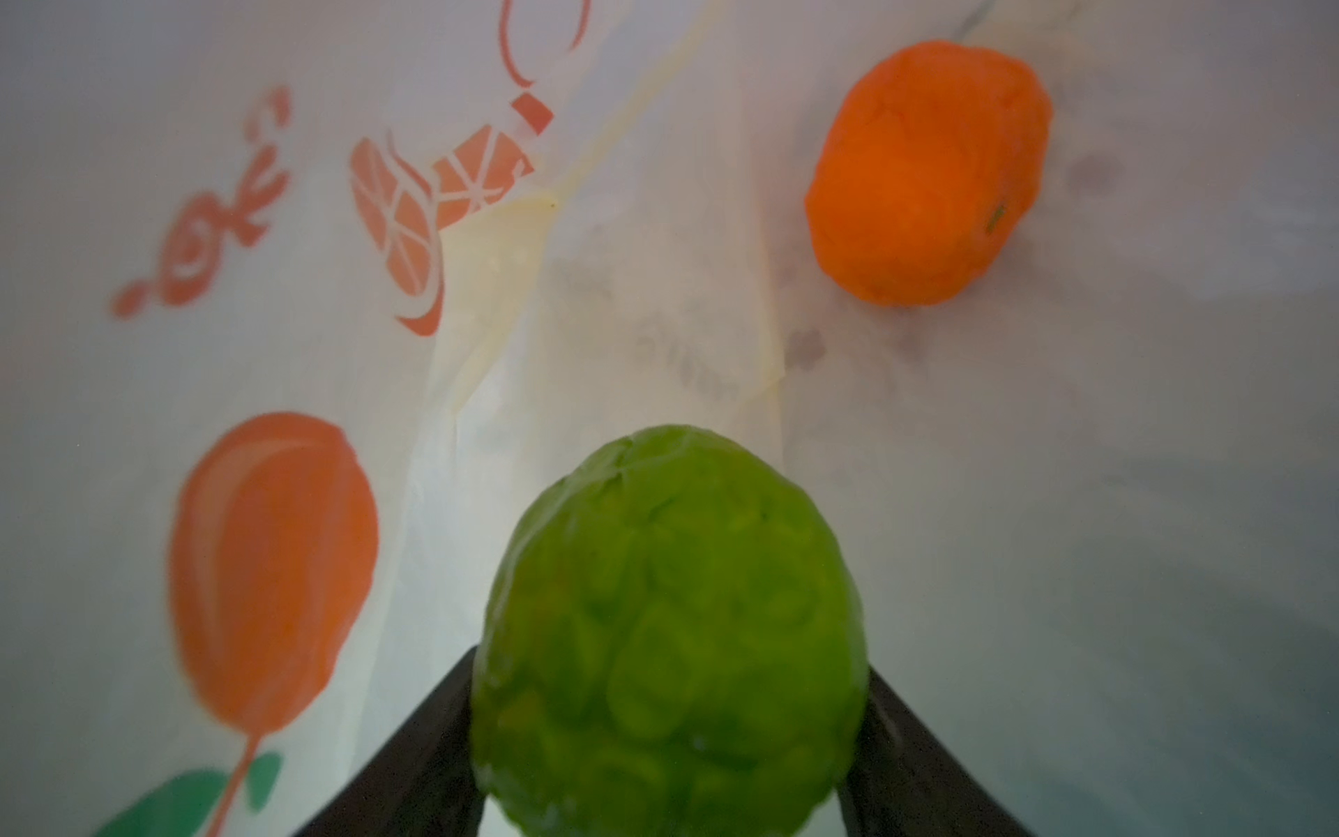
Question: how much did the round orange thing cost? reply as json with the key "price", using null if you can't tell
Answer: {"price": null}

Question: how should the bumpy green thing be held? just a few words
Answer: gently, without squeezing hard

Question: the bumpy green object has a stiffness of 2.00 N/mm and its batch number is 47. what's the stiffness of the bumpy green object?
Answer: its stiffness is 2.00 N/mm.

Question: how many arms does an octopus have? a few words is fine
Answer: eight arms

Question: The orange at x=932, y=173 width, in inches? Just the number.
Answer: 2.4

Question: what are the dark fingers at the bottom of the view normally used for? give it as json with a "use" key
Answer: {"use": "gripping and holding objects"}

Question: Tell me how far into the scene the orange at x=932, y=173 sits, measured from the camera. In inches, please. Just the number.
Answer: 5.0

